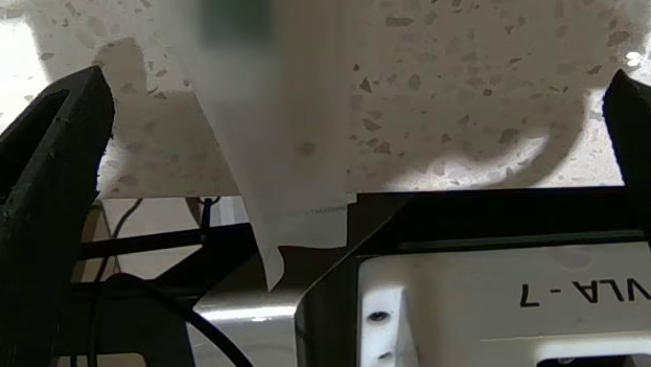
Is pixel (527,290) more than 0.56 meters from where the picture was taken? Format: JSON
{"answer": false}
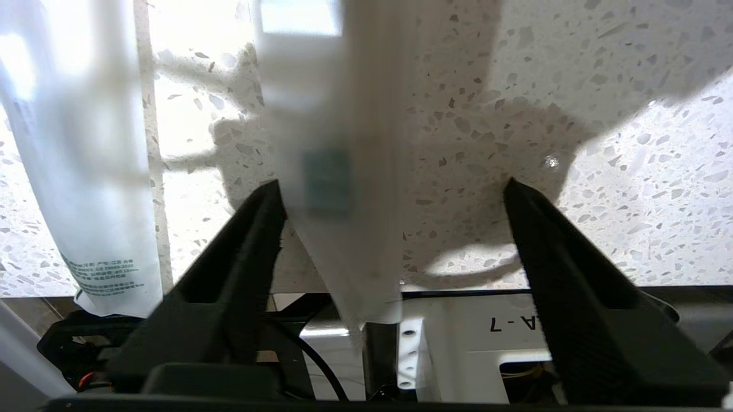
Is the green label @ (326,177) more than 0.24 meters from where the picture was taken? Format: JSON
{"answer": false}
